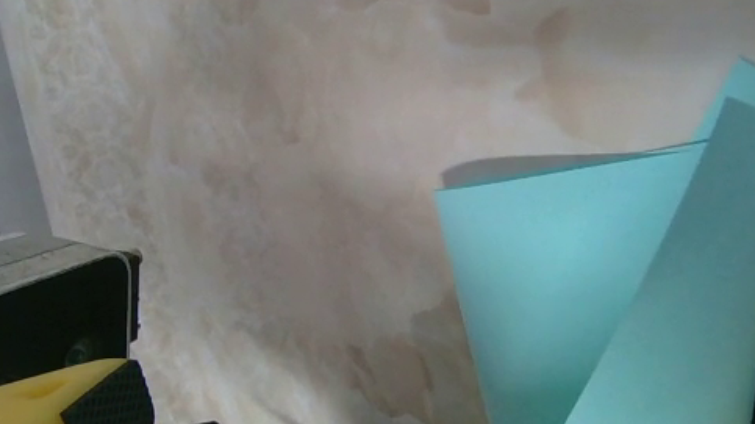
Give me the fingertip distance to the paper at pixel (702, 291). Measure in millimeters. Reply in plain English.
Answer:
The gap from the gripper tips to the paper at pixel (702, 291) is around 40 mm.
